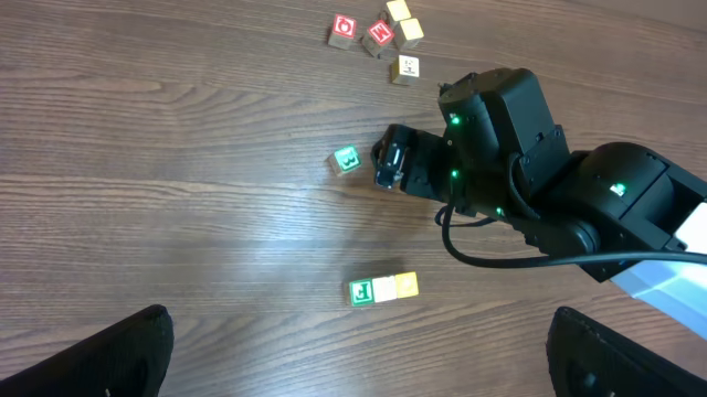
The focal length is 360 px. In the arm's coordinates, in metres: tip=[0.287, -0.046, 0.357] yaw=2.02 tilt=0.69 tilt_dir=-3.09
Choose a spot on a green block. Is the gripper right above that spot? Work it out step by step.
Green block: pixel (359, 287)
Spot straight below the gripper: (261, 273)
Offset right in the picture ≈ 0.116 m
Offset up in the picture ≈ -0.015 m
Picture right, in the arm's axes = (cos(yaw), sin(yaw)) = (cos(2.02), sin(2.02)) = (-0.434, 0.901)
Picture up, in the arm's axes = (-sin(yaw), cos(yaw)) = (-0.901, -0.434)
Move = offset right · picture right + offset up · picture up = 0.116 · (-0.434, 0.901) + (-0.015) · (-0.901, -0.434) = (-0.037, 0.111) m
New position = tip + move = (0.287, -0.046) + (-0.037, 0.111) = (0.250, 0.065) m
Length of the move = √((-0.037)² + 0.111²) = 0.117 m
Lined up (within 0.02 m)? 0.117 ≥ 0.02, so no
